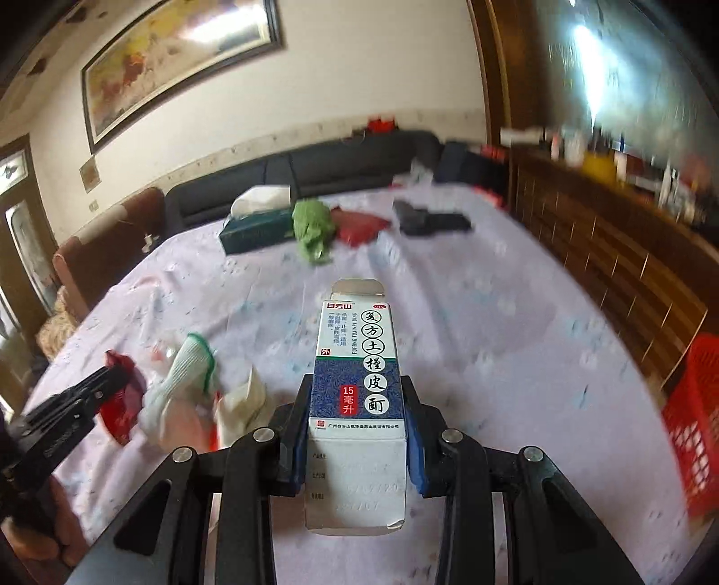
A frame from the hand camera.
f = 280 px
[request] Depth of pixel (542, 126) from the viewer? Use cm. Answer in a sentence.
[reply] Pixel (542, 126) sits about 82.5 cm away.
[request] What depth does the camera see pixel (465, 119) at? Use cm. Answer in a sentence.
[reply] I'd say 130.5 cm.
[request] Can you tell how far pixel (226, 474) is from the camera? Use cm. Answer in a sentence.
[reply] That's 5.8 cm.
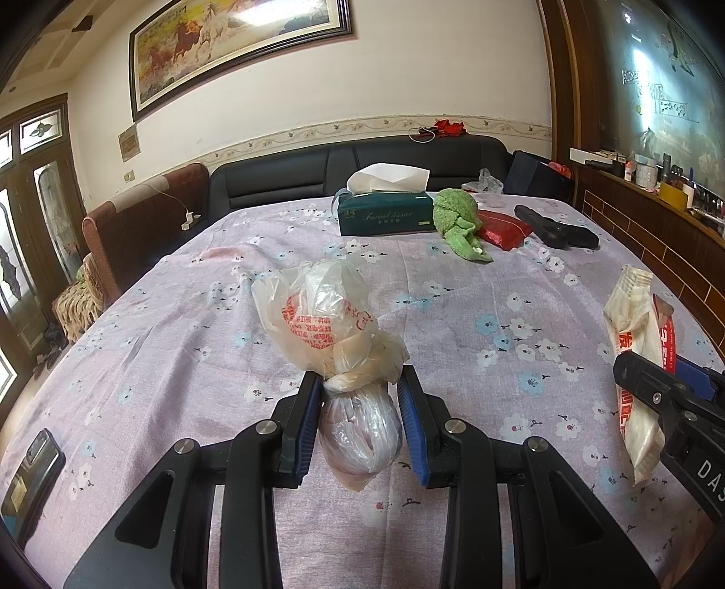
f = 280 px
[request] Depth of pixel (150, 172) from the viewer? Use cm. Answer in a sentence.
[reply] Pixel (150, 172) sits about 169.5 cm away.
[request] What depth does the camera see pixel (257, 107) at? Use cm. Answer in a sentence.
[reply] I'd say 140.5 cm.
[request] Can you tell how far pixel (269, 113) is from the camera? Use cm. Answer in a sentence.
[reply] That's 142.8 cm.
